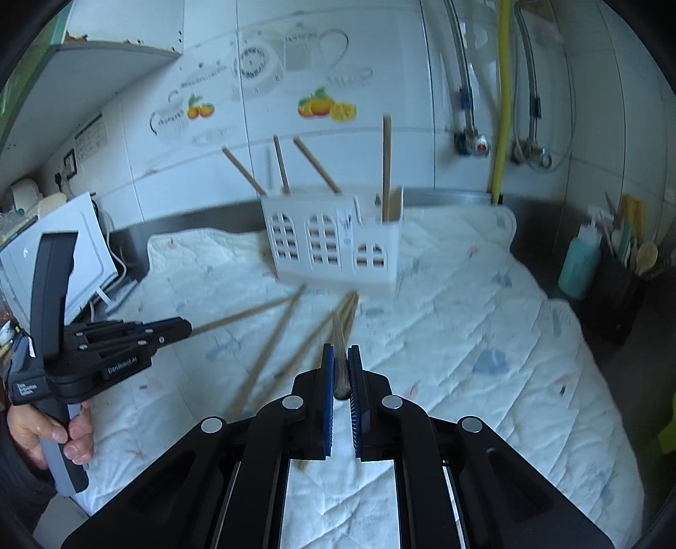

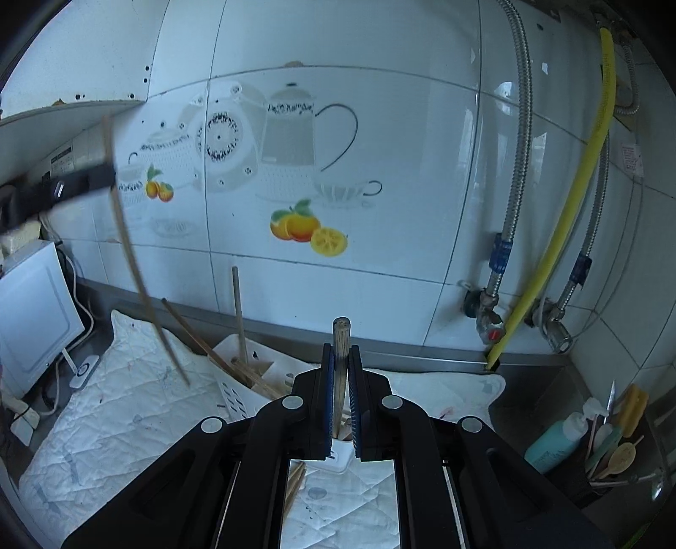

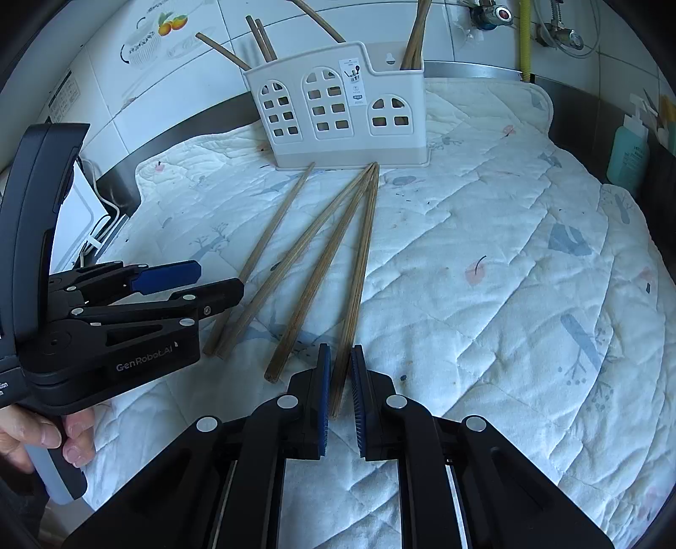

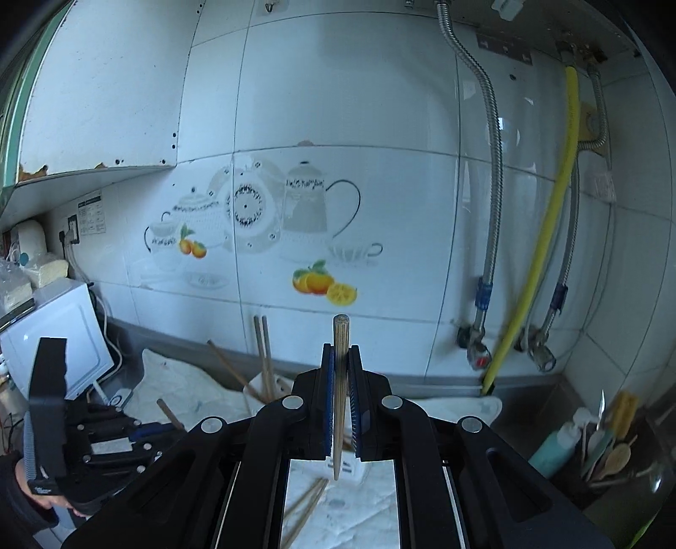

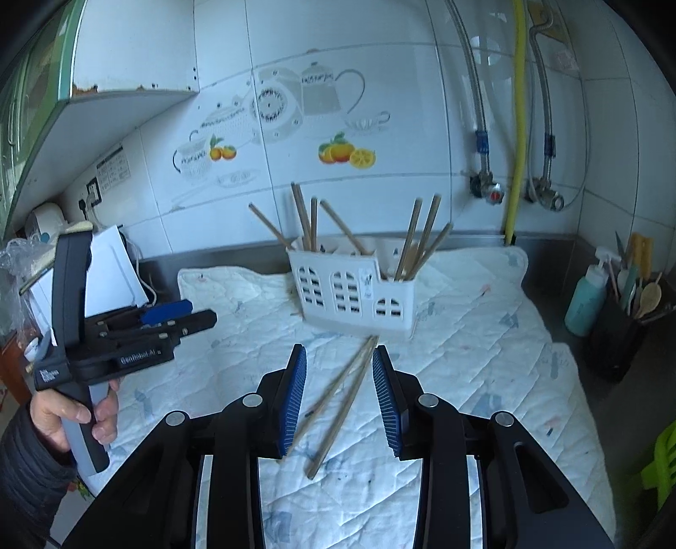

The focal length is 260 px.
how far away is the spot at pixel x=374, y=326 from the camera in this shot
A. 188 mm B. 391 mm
B
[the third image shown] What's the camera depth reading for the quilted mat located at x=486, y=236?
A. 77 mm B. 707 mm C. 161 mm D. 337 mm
C
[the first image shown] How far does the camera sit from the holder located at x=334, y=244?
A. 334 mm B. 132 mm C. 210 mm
A
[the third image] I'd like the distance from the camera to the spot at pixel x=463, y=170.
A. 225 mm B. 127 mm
A
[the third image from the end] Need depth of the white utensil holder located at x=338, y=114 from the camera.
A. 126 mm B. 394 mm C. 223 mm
C
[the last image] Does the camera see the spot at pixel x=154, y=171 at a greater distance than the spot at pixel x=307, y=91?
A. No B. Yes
B
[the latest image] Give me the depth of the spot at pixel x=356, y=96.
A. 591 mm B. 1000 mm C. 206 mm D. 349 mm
D
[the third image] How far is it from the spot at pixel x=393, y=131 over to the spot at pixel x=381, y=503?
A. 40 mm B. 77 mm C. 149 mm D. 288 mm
D
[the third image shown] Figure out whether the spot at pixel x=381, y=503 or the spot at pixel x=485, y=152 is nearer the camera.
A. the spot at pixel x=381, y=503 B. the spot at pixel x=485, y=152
A
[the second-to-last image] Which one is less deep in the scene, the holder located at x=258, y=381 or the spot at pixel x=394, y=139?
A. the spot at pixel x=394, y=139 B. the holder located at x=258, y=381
A
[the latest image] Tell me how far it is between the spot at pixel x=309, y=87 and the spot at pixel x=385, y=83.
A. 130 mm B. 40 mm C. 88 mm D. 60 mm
A
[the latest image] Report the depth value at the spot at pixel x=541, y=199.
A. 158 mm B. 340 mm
B
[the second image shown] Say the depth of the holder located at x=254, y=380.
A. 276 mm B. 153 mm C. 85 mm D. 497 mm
A
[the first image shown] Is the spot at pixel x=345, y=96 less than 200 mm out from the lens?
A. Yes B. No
B
